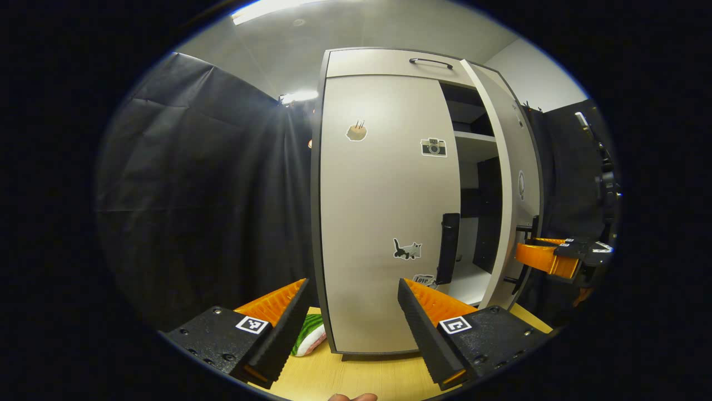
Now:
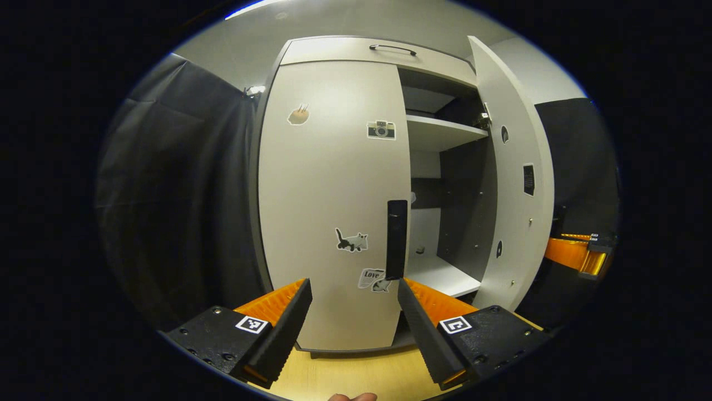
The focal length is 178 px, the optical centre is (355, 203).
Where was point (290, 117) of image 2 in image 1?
[348, 133]
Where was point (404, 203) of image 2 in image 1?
[457, 215]
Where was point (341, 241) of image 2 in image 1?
[398, 250]
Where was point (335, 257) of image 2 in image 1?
[390, 264]
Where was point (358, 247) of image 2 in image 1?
[412, 255]
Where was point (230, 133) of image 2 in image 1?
[269, 142]
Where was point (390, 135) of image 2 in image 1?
[442, 152]
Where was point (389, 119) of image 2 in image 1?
[439, 137]
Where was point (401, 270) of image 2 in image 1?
[450, 276]
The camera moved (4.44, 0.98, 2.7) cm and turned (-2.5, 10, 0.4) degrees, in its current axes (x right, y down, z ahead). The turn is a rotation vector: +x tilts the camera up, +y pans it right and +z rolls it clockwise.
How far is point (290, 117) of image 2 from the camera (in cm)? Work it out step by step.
Same point in image 1: (348, 133)
Lens distortion: too large to triangulate
Depth ≈ 25.4 cm
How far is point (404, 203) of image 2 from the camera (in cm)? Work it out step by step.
Same point in image 1: (457, 215)
Lens distortion: too large to triangulate
Depth ≈ 24.4 cm
